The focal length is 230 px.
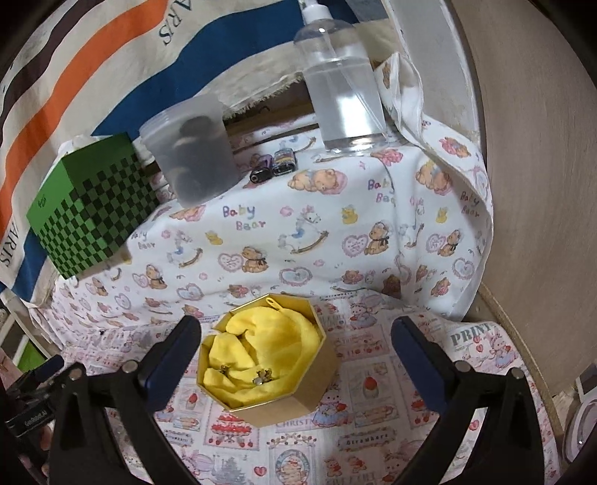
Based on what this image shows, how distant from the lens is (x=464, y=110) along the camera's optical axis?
15.9cm

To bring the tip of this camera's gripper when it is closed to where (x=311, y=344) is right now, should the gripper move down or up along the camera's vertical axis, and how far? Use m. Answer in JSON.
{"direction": "down", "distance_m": 0.038}

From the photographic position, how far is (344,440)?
0.13m

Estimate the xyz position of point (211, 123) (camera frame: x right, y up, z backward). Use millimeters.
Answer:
(-84, 125, -187)

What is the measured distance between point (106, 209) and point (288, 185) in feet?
0.70

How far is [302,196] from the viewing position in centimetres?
19.2

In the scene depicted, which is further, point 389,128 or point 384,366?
point 389,128

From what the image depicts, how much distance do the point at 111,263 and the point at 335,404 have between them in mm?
308

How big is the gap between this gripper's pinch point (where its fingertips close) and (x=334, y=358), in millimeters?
72

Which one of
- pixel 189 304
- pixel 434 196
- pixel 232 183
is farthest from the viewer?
pixel 189 304

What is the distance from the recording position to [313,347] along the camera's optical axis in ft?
0.56

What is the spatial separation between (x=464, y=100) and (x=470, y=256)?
18.5 centimetres

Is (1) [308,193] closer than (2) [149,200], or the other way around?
(1) [308,193]

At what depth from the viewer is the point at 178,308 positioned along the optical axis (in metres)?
0.28

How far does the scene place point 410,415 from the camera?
129 millimetres

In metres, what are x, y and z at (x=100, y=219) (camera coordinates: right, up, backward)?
(-0.220, 0.036, -0.184)

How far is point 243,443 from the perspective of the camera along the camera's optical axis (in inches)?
5.41

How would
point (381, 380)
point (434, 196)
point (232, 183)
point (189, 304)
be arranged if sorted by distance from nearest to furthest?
point (381, 380) → point (434, 196) → point (232, 183) → point (189, 304)

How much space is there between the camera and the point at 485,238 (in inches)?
7.29

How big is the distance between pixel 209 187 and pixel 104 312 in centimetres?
30.7

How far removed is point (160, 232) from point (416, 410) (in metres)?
0.29

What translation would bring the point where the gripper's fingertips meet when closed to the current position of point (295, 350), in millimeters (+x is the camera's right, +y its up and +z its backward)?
(-2, -49, -57)

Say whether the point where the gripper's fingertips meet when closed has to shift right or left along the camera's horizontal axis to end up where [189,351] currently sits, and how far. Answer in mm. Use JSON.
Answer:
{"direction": "left", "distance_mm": 49}

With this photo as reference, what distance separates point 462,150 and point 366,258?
0.15 metres

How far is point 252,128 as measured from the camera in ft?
0.89

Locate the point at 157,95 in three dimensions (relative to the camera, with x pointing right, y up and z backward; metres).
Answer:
(-0.184, 0.206, -0.206)

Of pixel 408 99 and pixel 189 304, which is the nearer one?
pixel 408 99
